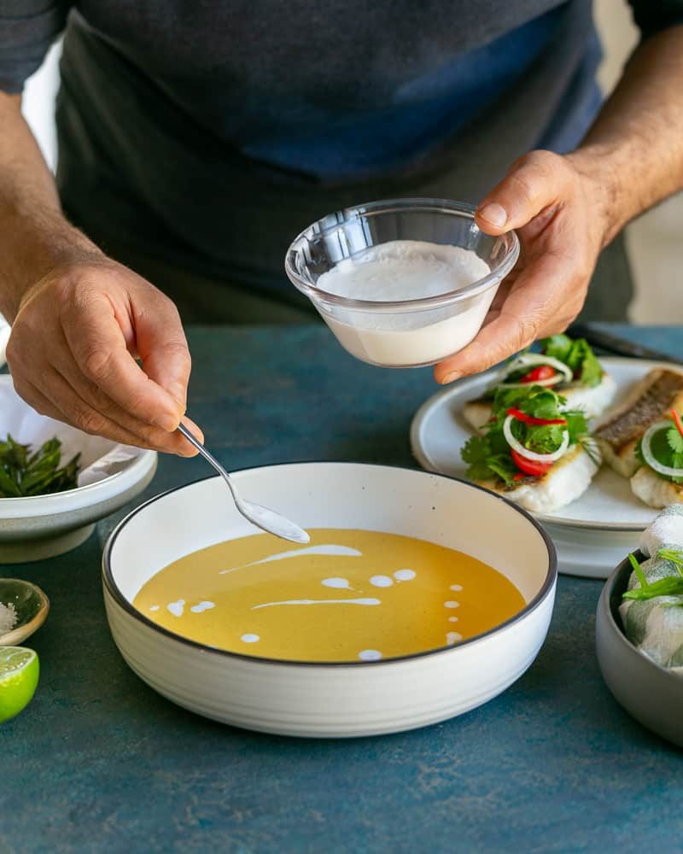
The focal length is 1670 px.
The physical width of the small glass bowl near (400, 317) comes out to 4.1 in.
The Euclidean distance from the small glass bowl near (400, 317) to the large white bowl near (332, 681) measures 7.4 in.
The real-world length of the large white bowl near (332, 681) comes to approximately 7.8 in.
